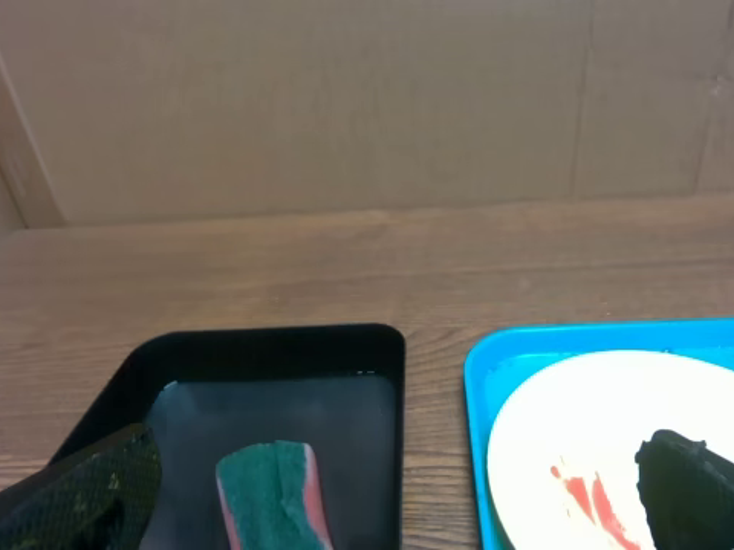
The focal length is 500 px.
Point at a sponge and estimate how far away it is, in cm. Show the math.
Pixel: (268, 483)
Edges: (222, 510), (320, 492)
Span in the image = sqrt((320 - 222)^2 + (510 - 492)^2) = 100 px
True span: about 4.8 cm
Depth = focal length * true span / span in the image = 500 * 4.8 / 100 = 24.0 cm
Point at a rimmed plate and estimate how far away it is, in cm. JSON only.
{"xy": [580, 414], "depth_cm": 29.7}
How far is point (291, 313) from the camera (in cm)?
43.4
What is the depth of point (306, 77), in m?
0.55
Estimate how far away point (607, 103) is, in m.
0.54
